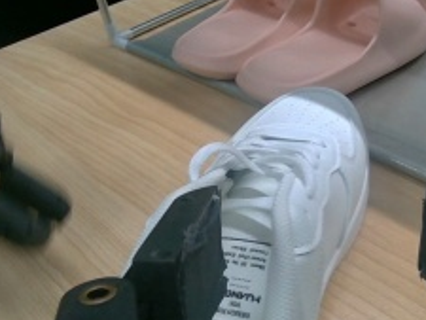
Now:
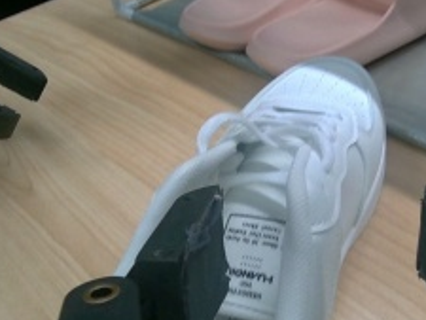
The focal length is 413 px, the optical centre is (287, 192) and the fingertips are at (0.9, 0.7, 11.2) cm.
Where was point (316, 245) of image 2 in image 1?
[299, 267]
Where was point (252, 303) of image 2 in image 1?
out of view
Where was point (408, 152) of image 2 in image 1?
[390, 176]
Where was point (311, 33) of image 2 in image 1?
[298, 63]
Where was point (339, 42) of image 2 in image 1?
[325, 72]
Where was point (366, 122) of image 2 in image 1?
[348, 149]
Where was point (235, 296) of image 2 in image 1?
[225, 315]
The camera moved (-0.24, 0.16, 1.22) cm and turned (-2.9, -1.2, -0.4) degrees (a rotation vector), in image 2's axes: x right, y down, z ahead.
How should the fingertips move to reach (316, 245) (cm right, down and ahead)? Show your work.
In image 1: (299, 267)
Lens distortion: small
Without the rotation = (299, 267) rotated by (2.9, 1.2, 0.4) degrees = (307, 246)
Parallax in x = 307 − 316 = -9 px, too small to triangulate
Depth by eye ≈ 15.6 cm
Right of the camera = (x − centre x) × depth ÷ focal length = (316 − 287) × 15.6 ÷ 413 = 1.1 cm
Down from the camera = (y − centre y) × depth ÷ focal length = (245 − 192) × 15.6 ÷ 413 = 2.0 cm
Offset = (right, down, depth) − fingertips = (1.1, 2.0, 15.6) − (0.9, 0.7, 11.2) = (0.2, 1.3, 4.4) cm
Would closing now pinch that exact spot? no
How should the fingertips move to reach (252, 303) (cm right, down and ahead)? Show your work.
In image 1: out of view, so can't triangulate
Depth by eye ≈ 18.6 cm
Right of the camera = (x − centre x) × depth ÷ focal length = (252 − 287) × 18.6 ÷ 413 = -1.6 cm
Down from the camera = (y − centre y) × depth ÷ focal length = (303 − 192) × 18.6 ÷ 413 = 5.0 cm
Offset = (right, down, depth) − fingertips = (-1.6, 5.0, 18.6) − (0.9, 0.7, 11.2) = (-2.5, 4.3, 7.4) cm
Would closing now pinch that exact spot? no
